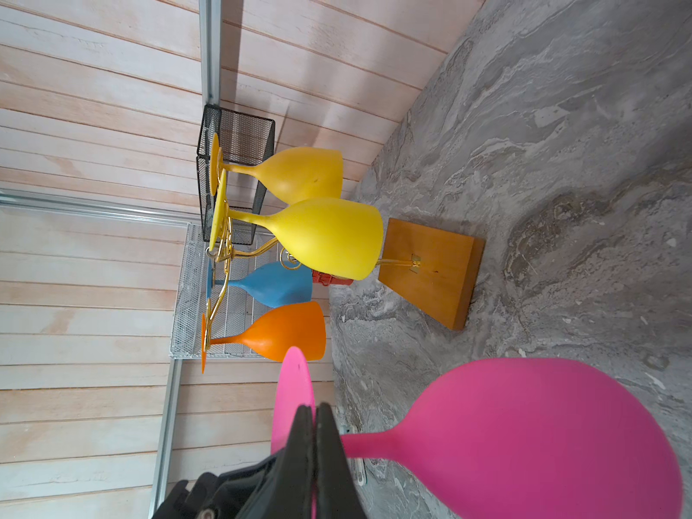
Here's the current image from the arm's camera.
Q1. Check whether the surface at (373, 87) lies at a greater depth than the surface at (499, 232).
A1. yes

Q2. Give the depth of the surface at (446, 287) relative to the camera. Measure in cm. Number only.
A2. 42.6

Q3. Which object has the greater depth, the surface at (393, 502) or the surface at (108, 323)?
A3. surface at (108, 323)

